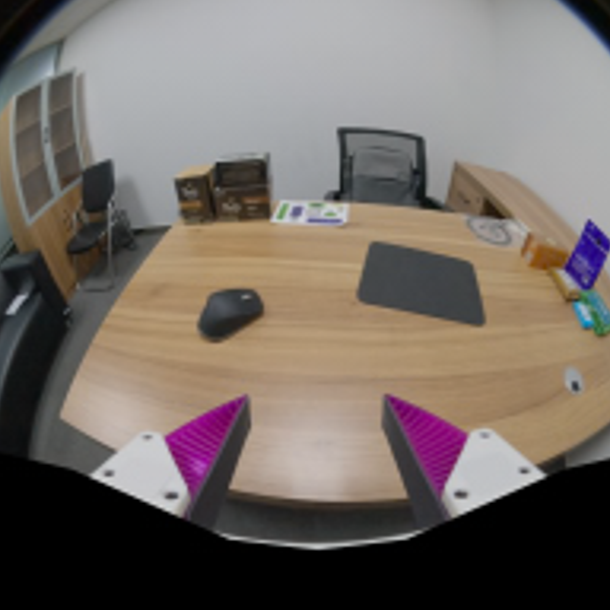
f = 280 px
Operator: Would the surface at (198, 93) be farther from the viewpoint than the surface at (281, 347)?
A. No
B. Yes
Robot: B.
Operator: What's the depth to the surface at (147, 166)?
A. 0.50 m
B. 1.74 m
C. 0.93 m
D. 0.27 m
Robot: B.
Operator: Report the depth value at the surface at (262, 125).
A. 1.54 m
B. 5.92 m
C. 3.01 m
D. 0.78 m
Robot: A.
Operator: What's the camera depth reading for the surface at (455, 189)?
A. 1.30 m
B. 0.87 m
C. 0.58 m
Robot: A.
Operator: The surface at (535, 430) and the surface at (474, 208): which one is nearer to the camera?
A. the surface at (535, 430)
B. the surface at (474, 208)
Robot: A.
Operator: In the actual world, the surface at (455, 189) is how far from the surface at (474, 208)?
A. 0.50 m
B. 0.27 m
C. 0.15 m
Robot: B.
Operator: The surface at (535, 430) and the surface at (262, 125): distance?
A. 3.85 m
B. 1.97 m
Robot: B.
